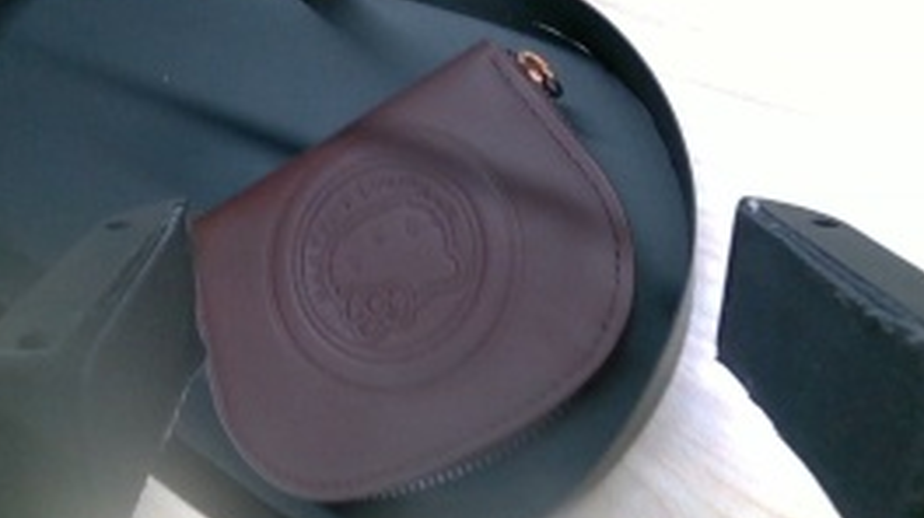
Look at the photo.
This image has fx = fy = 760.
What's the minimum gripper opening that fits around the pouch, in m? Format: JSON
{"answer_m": 0.106}
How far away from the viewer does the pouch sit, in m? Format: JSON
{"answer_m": 0.172}
